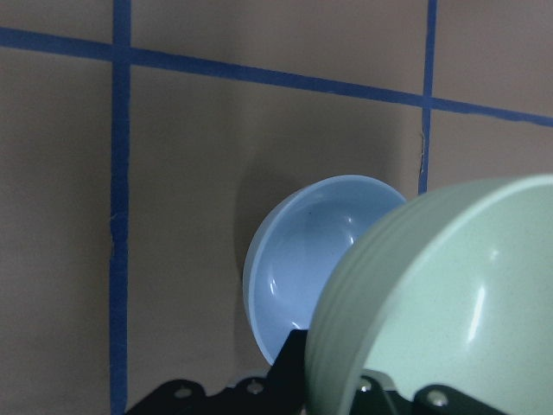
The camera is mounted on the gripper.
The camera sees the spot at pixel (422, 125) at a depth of 33.9 centimeters.
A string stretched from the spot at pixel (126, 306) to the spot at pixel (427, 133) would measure 27.0 centimeters.
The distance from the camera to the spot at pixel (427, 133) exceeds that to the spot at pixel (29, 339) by 11.6 centimeters.
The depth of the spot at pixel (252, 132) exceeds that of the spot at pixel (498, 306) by 11.7 centimeters.
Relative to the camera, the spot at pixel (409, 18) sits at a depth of 32.3 centimeters.
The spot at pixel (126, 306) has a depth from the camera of 24.6 centimeters.
